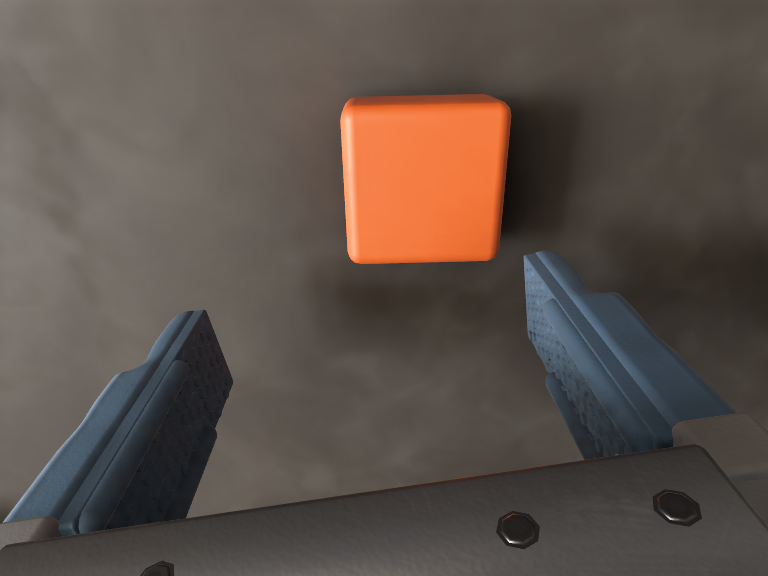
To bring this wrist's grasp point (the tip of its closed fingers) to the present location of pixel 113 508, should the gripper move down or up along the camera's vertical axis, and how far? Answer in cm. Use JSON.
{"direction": "down", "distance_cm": 2.9}

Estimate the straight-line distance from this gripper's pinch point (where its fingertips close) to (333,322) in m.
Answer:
0.037

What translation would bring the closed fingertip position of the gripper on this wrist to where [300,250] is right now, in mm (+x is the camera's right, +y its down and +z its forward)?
(-25, -23, 21)

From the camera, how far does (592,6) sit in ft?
0.466

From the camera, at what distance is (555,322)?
0.371 ft

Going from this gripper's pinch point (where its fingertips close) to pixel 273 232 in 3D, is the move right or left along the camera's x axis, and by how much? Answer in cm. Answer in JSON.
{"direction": "left", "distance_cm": 3.4}

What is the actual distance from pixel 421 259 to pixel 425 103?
1.72 inches

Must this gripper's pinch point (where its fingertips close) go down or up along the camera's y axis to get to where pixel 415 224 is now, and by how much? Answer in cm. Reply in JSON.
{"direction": "up", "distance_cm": 2.9}

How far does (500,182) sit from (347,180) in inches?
1.68

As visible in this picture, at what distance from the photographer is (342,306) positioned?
7.24 inches

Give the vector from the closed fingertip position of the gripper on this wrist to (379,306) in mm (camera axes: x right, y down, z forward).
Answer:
(3, -3, 31)

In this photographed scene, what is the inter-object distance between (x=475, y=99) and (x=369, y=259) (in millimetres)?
53

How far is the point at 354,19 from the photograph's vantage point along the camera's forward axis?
0.142 meters

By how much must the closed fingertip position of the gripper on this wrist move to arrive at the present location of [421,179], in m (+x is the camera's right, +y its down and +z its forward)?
(0.015, -0.040, -0.016)

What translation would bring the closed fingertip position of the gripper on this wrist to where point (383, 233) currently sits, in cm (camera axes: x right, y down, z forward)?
(0.4, -2.6, -0.9)

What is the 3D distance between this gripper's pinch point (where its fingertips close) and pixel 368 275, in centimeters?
2.9

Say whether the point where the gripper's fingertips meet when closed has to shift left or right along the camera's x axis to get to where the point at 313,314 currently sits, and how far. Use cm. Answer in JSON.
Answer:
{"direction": "left", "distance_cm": 2.2}

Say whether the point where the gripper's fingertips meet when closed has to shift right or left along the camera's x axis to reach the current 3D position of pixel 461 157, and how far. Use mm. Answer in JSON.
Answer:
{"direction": "right", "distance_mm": 25}

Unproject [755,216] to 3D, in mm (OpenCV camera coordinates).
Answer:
(128, -25, 171)

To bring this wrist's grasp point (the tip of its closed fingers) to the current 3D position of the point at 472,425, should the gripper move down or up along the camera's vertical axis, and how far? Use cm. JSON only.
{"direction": "down", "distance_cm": 4.8}
